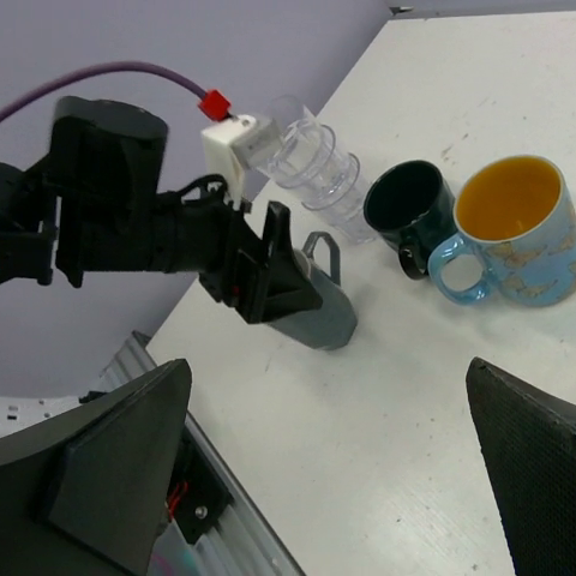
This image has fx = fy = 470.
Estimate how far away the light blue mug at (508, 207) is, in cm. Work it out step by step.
Physical size: about 12.1 cm
Endpoints: (508, 157), (508, 297)
Size in pixels = 297 - 157 = 140 px
Distance = focal length * physical size / size in pixels = 470 * 12.1 / 140 = 40.6 cm
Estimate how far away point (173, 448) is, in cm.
13.1
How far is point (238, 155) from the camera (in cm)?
34.7
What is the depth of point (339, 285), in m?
0.564
